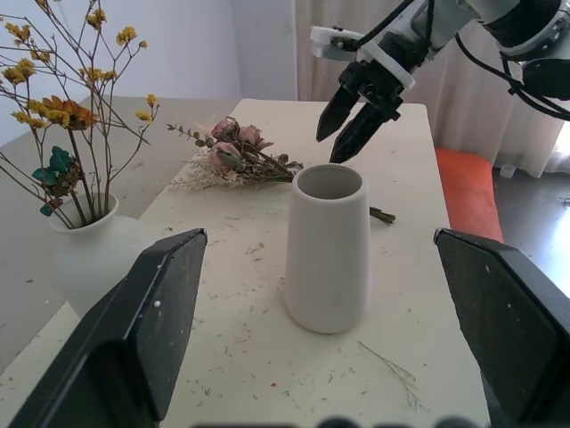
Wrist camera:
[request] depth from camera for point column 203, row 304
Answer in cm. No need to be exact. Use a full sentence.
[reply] Measured from the camera, point column 203, row 304 is 35 cm away.
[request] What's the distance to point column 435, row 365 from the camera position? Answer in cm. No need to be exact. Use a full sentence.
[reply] The estimated depth of point column 435, row 365 from the camera is 28 cm.
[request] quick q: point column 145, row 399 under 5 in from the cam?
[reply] yes
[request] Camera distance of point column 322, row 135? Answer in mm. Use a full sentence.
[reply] Looking through the camera, point column 322, row 135 is about 443 mm away.
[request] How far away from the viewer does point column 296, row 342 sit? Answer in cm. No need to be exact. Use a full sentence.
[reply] Relative to the camera, point column 296, row 342 sits at a depth of 31 cm.
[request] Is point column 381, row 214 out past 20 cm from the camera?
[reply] yes
